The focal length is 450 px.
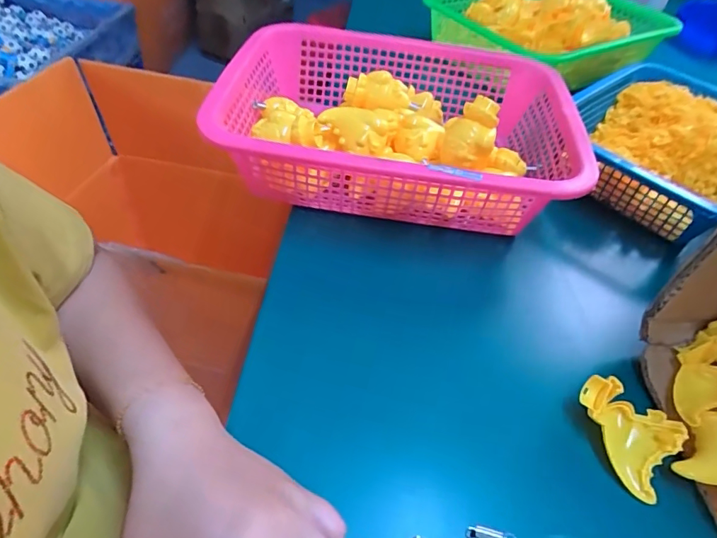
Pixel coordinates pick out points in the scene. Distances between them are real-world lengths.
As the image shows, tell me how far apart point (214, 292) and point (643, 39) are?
709mm

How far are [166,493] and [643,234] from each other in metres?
0.506

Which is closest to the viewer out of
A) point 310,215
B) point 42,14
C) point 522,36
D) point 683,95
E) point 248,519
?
point 248,519

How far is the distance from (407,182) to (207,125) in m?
0.178

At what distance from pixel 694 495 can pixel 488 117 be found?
0.322 m

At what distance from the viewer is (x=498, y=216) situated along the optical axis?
0.429 meters

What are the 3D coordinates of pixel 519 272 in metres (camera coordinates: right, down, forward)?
(0.175, 0.004, 0.492)

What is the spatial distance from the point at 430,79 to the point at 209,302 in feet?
1.248

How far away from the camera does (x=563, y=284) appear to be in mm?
516

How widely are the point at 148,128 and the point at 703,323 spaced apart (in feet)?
2.824

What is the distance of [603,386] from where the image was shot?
321 mm

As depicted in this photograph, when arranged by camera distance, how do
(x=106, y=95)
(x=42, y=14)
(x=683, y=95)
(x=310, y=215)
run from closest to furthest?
(x=310, y=215) < (x=683, y=95) < (x=106, y=95) < (x=42, y=14)

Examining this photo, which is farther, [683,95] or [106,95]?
[106,95]

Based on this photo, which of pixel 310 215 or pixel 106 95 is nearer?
pixel 310 215

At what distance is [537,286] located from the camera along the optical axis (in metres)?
0.507

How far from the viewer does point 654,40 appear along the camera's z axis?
2.272 feet

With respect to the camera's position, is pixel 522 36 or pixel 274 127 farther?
pixel 522 36

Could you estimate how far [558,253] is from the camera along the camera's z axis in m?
0.524

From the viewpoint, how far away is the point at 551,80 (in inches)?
19.91

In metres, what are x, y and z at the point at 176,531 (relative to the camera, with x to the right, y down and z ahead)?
(-0.085, 0.122, 0.212)

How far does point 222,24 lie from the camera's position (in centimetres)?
206.8

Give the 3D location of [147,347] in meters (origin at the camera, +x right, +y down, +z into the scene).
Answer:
(-0.147, 0.055, 0.316)

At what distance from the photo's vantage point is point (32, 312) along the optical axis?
256mm
